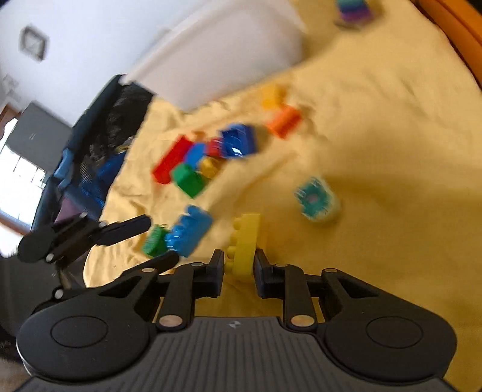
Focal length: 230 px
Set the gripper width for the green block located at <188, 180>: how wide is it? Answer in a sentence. The green block located at <188, 180> is approximately 2.4 centimetres in width.
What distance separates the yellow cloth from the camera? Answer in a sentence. The camera is separated from the yellow cloth by 14.4 centimetres.
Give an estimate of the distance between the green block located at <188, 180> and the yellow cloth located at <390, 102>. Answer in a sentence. The distance of the green block located at <188, 180> from the yellow cloth located at <390, 102> is about 21.2 centimetres.
